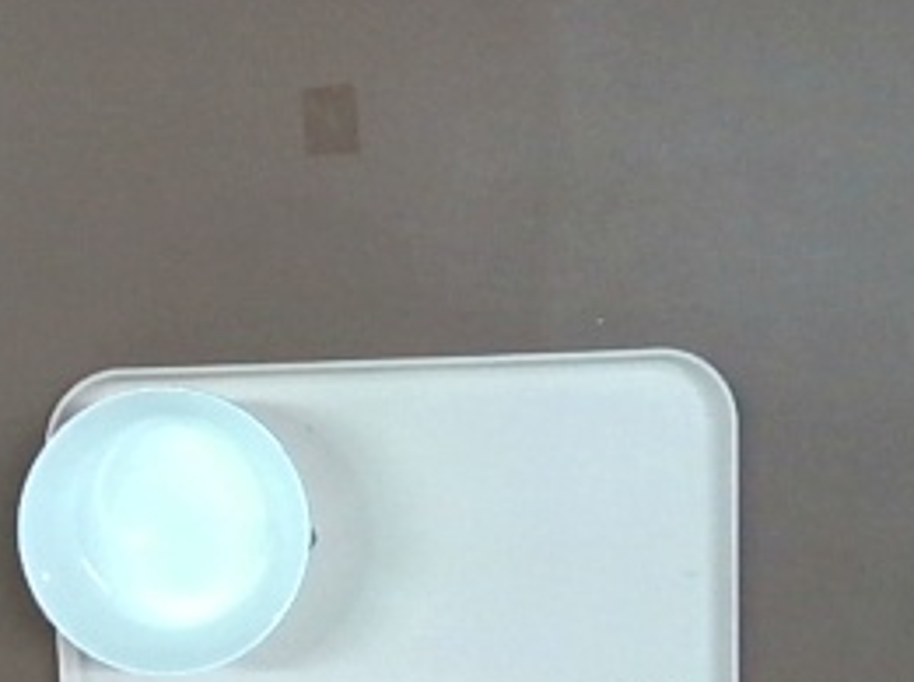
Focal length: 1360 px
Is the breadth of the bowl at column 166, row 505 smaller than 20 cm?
Yes.

